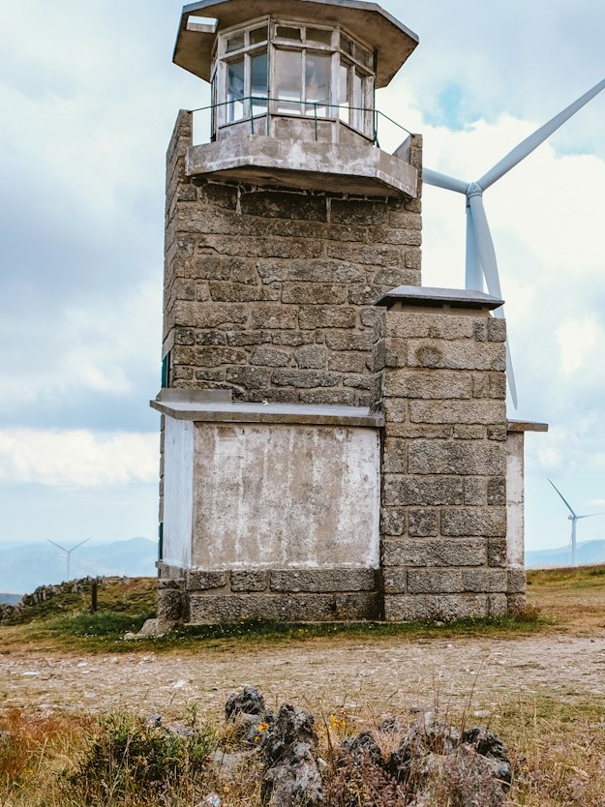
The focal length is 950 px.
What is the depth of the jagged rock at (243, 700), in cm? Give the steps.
Edge pixels: (225, 704), (265, 704)
Real size ≈ 24.5 cm
Apparent size = 265 - 225 = 40 px
Distance = focal length * real size / apparent size = 950 * 24.5 / 40 = 581.9 cm
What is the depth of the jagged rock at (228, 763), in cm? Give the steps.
Edge pixels: (209, 756), (252, 756)
Real size ≈ 20.6 cm
Apparent size = 252 - 209 = 43 px
Distance = focal length * real size / apparent size = 950 * 20.6 / 43 = 455.1 cm
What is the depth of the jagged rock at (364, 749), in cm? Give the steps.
Edge pixels: (337, 761), (385, 761)
Real size ≈ 20.2 cm
Apparent size = 385 - 337 = 48 px
Distance = focal length * real size / apparent size = 950 * 20.2 / 48 = 399.8 cm
